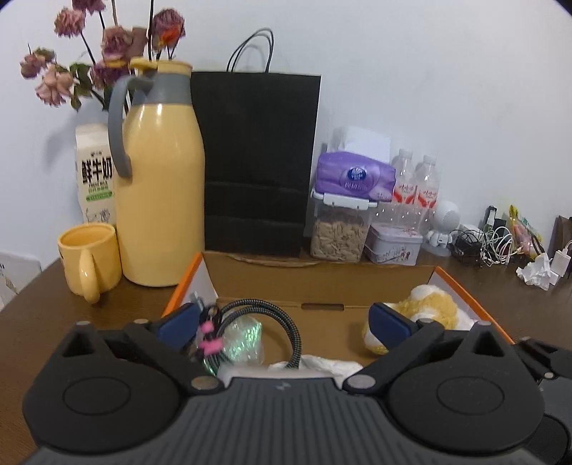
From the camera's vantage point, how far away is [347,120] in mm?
517

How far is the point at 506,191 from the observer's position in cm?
58.9

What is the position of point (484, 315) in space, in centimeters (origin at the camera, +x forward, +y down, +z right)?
(23.0, 8.6, 22.5)

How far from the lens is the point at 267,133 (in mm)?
421

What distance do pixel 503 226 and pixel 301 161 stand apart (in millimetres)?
602

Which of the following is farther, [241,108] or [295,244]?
[295,244]

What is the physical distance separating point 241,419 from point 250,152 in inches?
17.00

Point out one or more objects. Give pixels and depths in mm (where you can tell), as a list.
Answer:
- open cardboard box [322, 283]: 337 mm
- coiled braided cable [286, 322]

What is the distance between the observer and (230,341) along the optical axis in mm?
209

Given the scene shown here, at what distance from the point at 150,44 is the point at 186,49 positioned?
0.179 m

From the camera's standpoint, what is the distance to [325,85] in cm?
48.7

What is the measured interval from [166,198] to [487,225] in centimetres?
77.5

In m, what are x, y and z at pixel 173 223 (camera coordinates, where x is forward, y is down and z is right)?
(0.332, -0.021, -0.147)

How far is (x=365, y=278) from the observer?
33.8 cm

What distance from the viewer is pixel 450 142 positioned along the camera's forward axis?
1.766 ft

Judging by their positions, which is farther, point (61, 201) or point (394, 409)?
point (61, 201)

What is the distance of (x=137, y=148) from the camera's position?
0.275 metres
